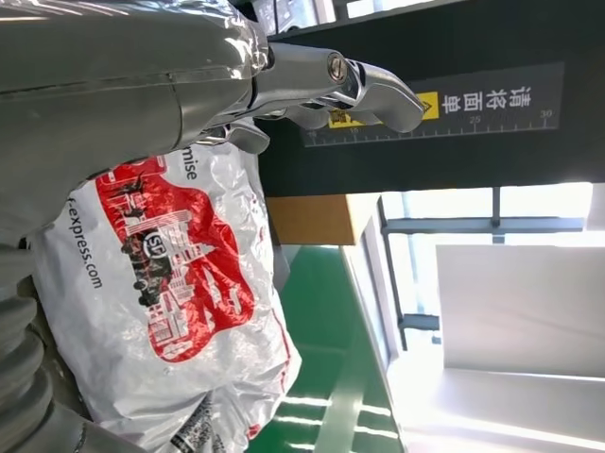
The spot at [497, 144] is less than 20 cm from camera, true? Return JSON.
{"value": false}
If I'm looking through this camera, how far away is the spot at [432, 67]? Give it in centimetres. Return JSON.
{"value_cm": 30.4}
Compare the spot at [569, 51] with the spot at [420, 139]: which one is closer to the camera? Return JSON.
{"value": "spot at [569, 51]"}
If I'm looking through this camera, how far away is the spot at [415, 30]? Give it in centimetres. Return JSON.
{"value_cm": 29.5}
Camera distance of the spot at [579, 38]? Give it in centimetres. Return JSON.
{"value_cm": 26.0}
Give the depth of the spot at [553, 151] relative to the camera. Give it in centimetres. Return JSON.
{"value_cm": 30.5}
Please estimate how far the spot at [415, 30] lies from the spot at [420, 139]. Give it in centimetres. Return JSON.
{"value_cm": 8.6}
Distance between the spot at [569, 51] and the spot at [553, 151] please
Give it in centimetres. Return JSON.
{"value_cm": 7.3}
